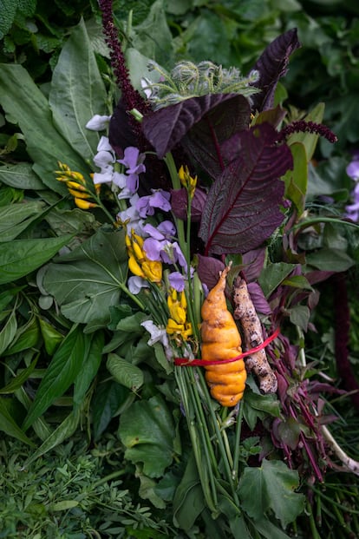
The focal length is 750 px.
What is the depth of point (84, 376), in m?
0.67
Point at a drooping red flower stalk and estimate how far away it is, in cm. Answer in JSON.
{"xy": [307, 129], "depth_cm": 63.4}
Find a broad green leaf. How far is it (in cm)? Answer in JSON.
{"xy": [78, 93], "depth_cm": 70.8}
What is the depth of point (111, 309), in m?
0.67
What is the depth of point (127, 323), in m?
0.65
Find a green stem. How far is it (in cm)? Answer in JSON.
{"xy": [195, 440], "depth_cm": 64.0}
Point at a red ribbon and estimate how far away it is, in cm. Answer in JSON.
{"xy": [223, 361], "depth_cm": 62.5}
